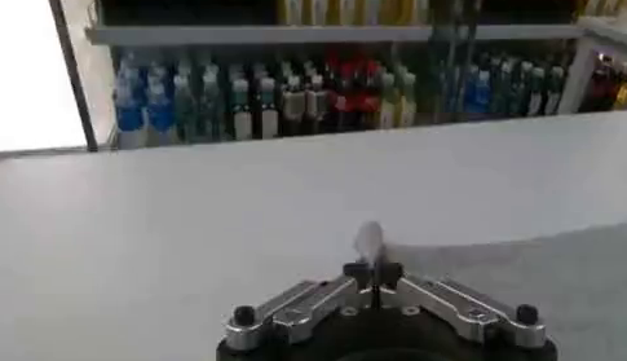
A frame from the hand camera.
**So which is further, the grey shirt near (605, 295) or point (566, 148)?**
Point (566, 148)

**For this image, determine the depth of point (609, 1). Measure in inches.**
50.9 in

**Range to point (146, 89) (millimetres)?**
1151 mm

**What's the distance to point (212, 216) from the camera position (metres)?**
0.332 m

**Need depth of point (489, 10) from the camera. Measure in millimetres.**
1239 mm

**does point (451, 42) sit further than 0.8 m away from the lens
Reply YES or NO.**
YES

